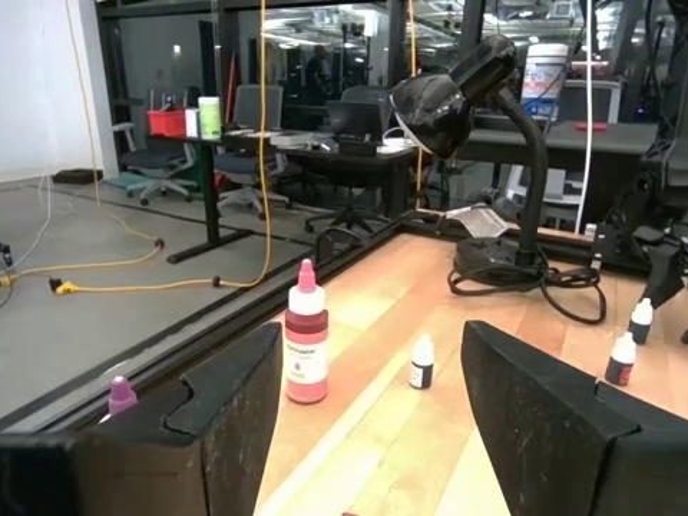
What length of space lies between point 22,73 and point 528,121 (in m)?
4.81

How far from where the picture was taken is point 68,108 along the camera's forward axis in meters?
4.33

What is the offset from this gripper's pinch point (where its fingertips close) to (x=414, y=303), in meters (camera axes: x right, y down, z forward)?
(0.078, 0.035, 0.455)

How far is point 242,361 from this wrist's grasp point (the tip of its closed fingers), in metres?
0.04

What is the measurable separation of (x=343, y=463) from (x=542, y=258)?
0.43 m

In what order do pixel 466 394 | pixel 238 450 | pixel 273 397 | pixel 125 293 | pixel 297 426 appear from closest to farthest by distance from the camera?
pixel 238 450, pixel 273 397, pixel 297 426, pixel 466 394, pixel 125 293

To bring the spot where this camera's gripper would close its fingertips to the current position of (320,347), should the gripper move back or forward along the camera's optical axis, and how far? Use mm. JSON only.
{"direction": "forward", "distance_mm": 257}

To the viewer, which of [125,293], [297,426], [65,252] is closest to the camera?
[297,426]

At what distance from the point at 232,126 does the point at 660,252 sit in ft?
7.81

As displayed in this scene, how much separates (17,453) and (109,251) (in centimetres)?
334.3

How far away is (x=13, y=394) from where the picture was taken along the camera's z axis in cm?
163.6

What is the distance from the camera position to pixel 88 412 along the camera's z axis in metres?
0.34

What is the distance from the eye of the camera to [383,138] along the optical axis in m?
2.41

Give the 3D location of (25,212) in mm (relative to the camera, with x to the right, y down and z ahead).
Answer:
(-2595, -367, 3697)

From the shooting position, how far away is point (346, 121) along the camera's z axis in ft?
8.31

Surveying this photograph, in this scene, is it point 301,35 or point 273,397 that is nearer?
point 273,397

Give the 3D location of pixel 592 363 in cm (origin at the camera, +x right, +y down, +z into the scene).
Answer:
(24.3, 10.3, 45.4)

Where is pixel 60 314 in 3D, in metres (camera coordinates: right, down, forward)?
(-1.375, 0.275, 2.209)

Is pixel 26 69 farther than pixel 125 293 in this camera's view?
Yes

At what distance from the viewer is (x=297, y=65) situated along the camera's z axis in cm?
395.8

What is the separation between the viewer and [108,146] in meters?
4.50

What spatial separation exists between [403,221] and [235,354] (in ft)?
2.52

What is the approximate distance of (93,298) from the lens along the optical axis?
93.94 inches

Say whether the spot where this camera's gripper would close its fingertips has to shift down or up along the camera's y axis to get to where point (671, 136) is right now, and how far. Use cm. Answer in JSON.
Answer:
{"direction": "up", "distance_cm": 17.8}

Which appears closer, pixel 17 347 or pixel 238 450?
pixel 238 450

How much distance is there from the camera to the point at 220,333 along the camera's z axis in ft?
1.49

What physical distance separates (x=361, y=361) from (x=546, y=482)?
375 millimetres
